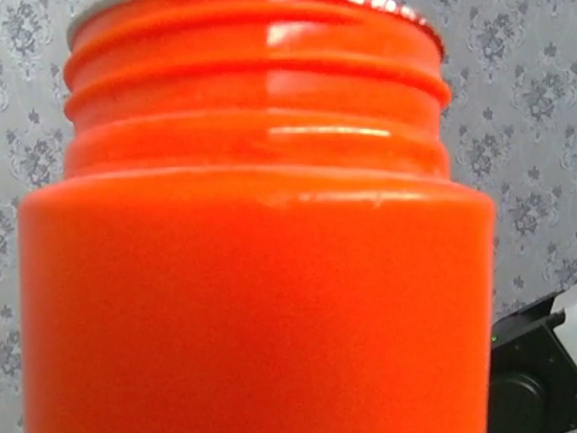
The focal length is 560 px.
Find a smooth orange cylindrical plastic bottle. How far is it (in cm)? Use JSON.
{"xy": [256, 252], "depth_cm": 4.8}
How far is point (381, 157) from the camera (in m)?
0.06
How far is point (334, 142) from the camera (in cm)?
5.5
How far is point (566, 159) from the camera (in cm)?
60.8
